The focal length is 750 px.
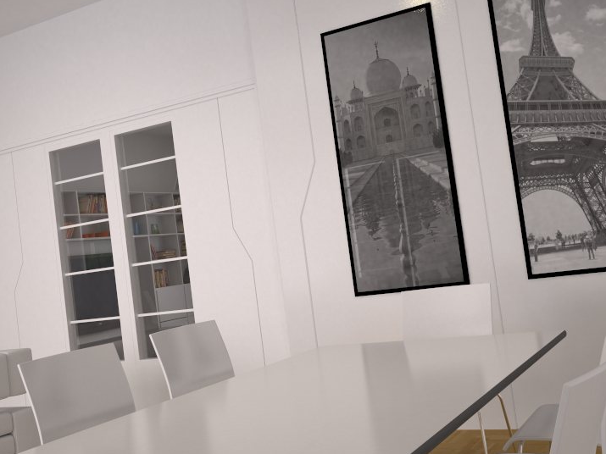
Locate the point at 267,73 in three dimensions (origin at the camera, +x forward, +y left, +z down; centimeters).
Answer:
(526, 25, -108)

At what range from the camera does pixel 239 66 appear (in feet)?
18.3

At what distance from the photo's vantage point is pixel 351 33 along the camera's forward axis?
16.1 ft

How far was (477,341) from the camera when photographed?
3198 millimetres

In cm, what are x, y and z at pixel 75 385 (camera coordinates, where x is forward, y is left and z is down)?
(292, 87, 61)

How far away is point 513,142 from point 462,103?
0.41 metres

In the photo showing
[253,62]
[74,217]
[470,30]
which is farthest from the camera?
[74,217]

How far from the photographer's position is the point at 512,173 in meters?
4.43

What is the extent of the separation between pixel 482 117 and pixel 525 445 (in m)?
1.91

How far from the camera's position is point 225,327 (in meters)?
5.69

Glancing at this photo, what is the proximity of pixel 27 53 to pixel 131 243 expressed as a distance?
2.01 metres

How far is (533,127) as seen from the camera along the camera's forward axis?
4.35 meters

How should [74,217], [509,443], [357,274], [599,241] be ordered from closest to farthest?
[509,443] → [599,241] → [357,274] → [74,217]

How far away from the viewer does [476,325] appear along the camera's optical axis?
3649mm

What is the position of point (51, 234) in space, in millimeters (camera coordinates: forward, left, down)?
(6571, 2176, 61)

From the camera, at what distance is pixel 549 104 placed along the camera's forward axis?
4.30 m

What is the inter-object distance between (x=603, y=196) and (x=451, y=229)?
91 cm

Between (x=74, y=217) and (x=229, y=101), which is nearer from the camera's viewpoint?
(x=229, y=101)

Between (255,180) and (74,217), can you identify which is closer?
(255,180)

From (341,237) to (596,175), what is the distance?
1.66 metres

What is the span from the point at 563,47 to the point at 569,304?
1.48 m

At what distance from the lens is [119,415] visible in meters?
3.03

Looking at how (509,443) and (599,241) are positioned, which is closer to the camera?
(509,443)
